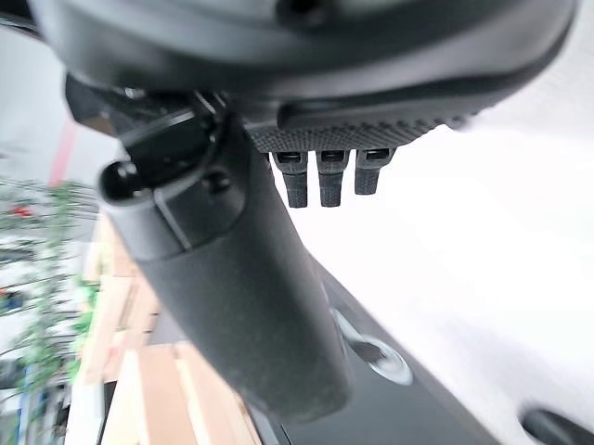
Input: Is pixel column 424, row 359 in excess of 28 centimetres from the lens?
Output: yes
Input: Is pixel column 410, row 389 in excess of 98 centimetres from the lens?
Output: no
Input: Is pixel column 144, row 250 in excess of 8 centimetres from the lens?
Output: no
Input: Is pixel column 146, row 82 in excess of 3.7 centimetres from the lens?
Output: yes
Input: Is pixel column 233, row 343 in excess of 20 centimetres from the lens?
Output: no
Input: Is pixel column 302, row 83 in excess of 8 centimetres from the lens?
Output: no
